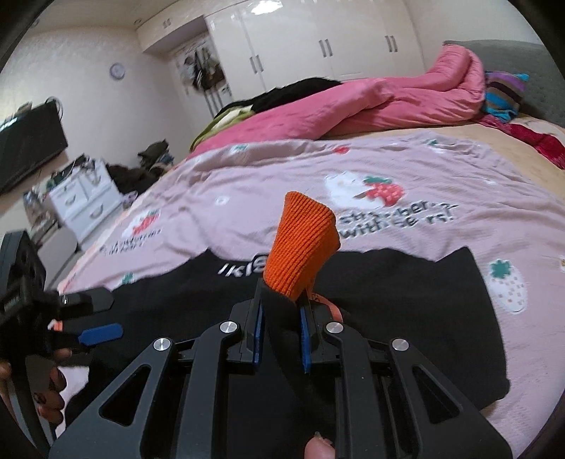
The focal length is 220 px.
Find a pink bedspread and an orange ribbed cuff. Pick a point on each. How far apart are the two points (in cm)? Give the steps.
Pink bedspread: pixel (436, 90), depth ~ 71.0 cm
Orange ribbed cuff: pixel (307, 239), depth ~ 10.3 cm
Difference in the image plane ~ 107.3 cm
Depth difference = 71.0 - 10.3 = 60.7 cm
Total distance = sqrt(difference in the image plane**2 + depth difference**2) = sqrt(107.3**2 + 60.7**2) = 123.3 cm
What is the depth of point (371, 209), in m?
0.319
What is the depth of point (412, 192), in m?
0.320
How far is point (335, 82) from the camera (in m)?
0.877
